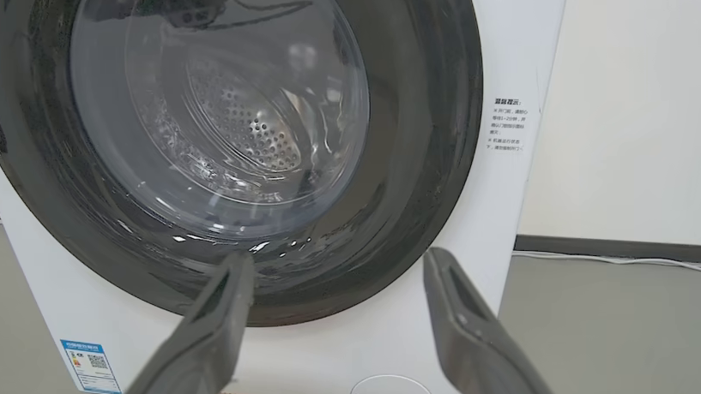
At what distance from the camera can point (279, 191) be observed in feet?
1.59

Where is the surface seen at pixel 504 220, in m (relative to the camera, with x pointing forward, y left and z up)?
(0.461, -0.165, -0.026)

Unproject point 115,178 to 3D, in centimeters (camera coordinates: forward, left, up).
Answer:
(48.1, 27.4, 2.2)

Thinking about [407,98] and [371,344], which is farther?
[371,344]

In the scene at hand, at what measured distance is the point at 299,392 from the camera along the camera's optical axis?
1.997 feet

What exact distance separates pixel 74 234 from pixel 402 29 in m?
0.42

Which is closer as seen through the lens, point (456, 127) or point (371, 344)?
point (456, 127)

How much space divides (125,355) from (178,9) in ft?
1.62

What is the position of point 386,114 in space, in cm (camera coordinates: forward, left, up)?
(41.1, -3.4, 7.9)

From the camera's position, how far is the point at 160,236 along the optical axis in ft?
1.60

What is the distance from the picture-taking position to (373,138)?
1.388ft

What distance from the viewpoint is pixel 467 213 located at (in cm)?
46.2

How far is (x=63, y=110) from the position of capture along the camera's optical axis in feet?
1.46

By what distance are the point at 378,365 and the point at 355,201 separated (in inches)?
10.23

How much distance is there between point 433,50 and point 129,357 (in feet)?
1.95

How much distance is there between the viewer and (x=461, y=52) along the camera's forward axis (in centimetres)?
37.6

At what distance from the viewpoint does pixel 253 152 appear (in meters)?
0.49

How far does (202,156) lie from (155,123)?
0.06 m

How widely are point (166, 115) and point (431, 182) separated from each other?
0.998 feet

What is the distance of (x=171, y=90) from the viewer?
0.47 metres
